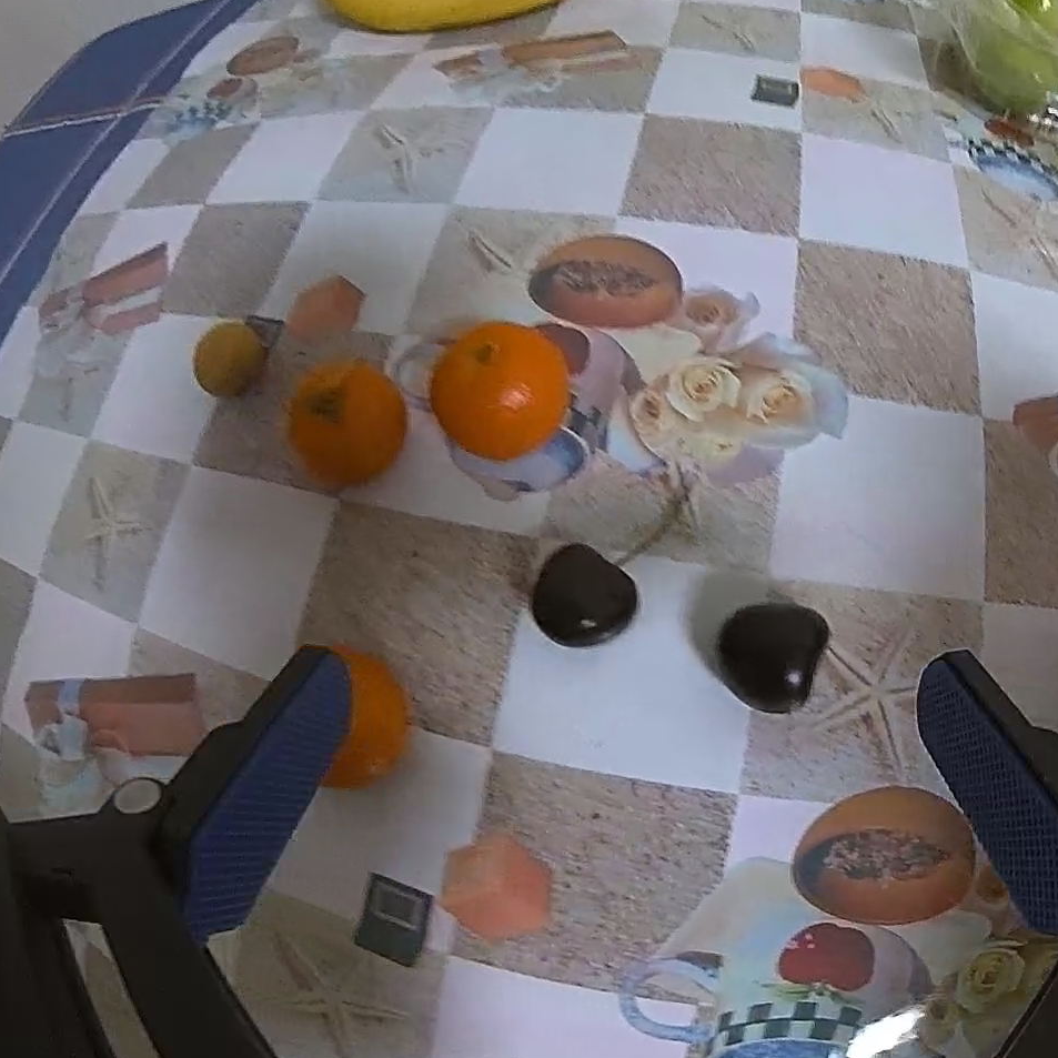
Q1. Estimate the orange @ (503, 378)'s real width, not how big it looks in the image. No need to be exact. Tell me briefly.
A1. A grasp on the orange @ (503, 378) requires a jaw opening of about 0.04 m.

Q2. How far does the small yellow-brown fruit @ (231, 358) lie from the point of view of this shot? No need to be exact. Tell me briefly.
A2. The estimated depth of the small yellow-brown fruit @ (231, 358) from the camera is 0.20 m.

